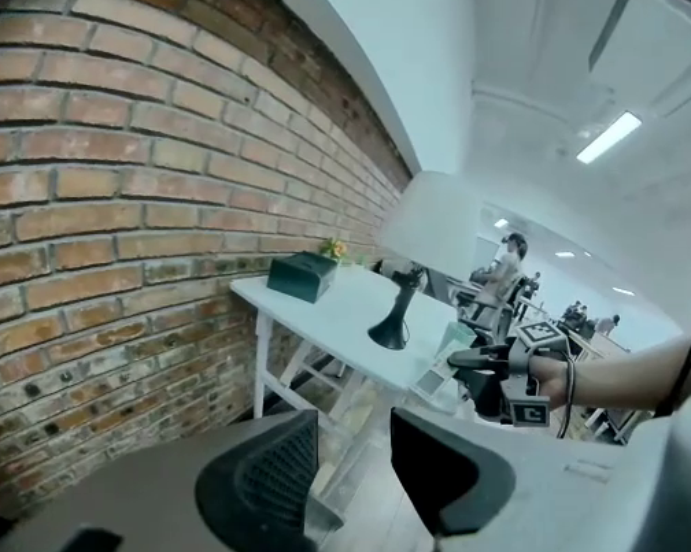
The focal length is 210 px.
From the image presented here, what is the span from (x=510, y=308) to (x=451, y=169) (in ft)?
5.934

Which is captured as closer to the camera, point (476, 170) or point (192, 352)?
point (192, 352)

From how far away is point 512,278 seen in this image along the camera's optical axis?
6.596 feet

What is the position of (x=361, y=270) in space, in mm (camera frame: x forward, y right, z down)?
(1103, 83, -30)

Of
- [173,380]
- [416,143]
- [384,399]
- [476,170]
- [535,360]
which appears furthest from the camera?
[476,170]

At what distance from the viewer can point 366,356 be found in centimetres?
38.7

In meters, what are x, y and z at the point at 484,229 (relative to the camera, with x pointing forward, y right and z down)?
(4.489, 3.355, -1.224)

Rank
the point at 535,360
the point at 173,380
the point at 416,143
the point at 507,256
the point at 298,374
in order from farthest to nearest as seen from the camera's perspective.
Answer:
the point at 507,256, the point at 298,374, the point at 416,143, the point at 173,380, the point at 535,360

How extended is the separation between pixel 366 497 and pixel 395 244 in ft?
3.599

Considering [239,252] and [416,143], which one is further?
[416,143]

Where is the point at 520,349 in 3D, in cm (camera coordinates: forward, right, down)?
(23.1, 25.3, 10.0)

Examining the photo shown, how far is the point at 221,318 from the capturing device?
0.551 m

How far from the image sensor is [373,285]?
35.43 inches

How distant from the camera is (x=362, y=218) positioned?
1.090 meters

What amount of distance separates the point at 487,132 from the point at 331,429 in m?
4.201

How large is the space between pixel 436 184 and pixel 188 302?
601mm

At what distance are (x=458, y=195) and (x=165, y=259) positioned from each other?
0.590m

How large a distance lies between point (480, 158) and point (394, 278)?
3801 mm

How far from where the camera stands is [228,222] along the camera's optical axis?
48.4cm

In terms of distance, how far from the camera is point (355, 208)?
99.5 cm

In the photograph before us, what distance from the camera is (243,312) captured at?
620mm

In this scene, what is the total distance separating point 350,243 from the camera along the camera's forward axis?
1.081m

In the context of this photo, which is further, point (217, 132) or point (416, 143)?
point (416, 143)
